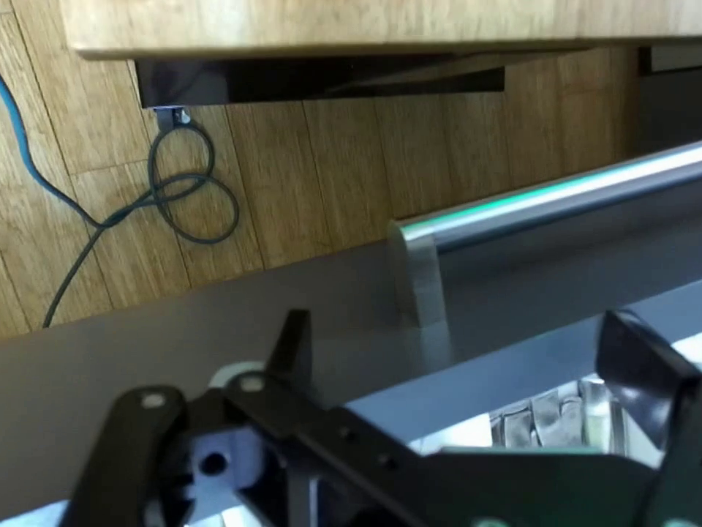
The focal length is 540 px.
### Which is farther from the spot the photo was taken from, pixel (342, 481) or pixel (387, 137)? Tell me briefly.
Probably pixel (387, 137).

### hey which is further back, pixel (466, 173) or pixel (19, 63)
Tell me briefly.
Pixel (466, 173), by depth.

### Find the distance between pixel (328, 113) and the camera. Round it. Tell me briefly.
41 inches or so.

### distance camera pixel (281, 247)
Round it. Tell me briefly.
Pixel (281, 247) sits about 43 inches away.

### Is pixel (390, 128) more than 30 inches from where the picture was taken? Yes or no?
yes

